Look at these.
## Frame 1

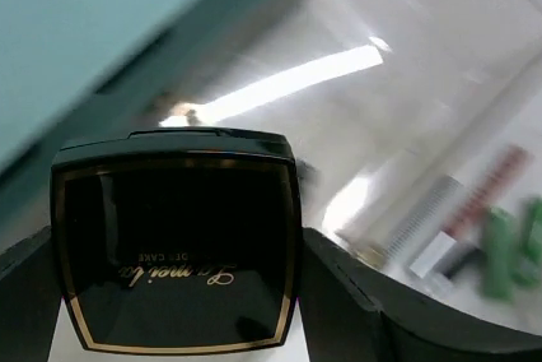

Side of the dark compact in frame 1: left.
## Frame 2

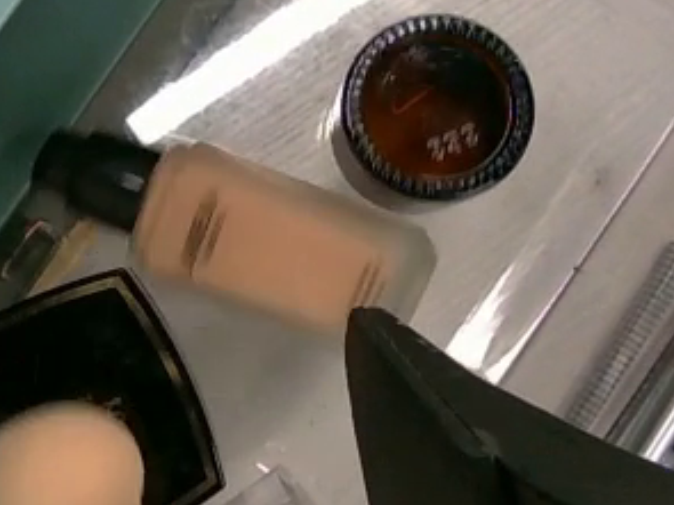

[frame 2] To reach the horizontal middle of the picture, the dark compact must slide left.
